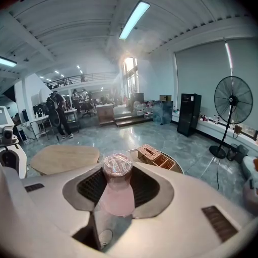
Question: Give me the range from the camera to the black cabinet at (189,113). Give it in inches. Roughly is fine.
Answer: 68 inches

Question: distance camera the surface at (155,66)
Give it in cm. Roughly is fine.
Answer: 285 centimetres

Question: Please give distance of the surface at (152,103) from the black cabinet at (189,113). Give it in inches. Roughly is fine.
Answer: 69 inches

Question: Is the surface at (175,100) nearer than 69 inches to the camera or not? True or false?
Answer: false

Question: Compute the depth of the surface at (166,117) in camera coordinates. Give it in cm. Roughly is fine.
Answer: 277 centimetres

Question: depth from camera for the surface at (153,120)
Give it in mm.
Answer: 3174 millimetres

